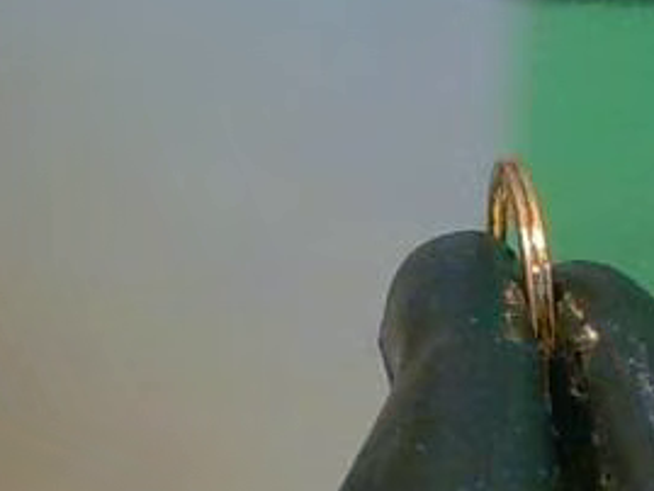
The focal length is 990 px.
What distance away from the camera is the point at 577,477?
0.219 ft

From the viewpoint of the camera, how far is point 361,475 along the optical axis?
0.065 meters

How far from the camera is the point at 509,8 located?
14.74 inches

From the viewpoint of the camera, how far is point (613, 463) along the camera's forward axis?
0.064 metres

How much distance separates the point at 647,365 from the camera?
0.227ft

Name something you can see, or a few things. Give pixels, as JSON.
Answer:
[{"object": "thin gold key ring", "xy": [516, 224]}]
